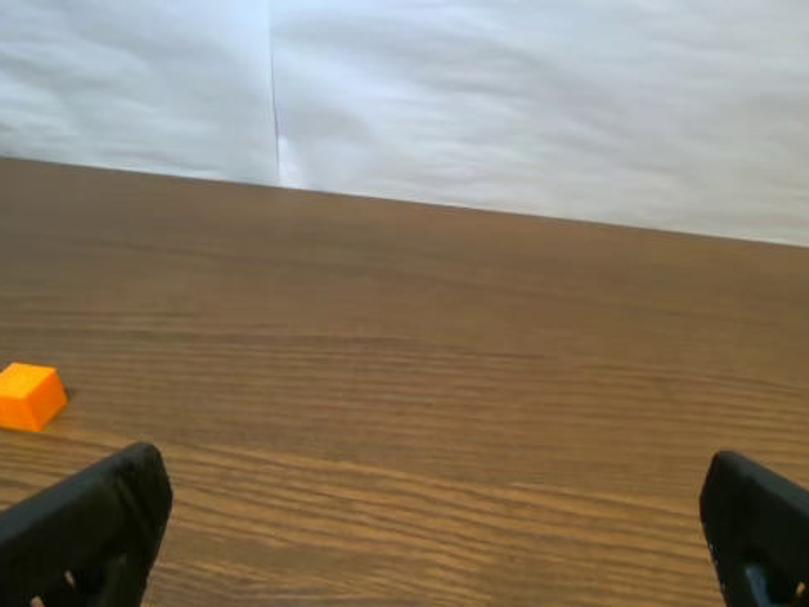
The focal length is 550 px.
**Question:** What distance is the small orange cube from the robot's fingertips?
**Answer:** about 30.5 cm

